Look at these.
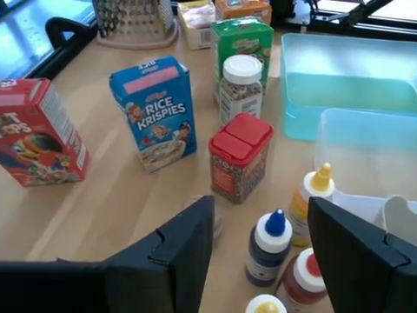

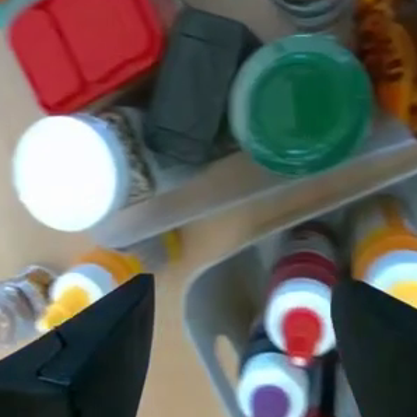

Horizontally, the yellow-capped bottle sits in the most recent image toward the left.
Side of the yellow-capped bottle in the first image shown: right.
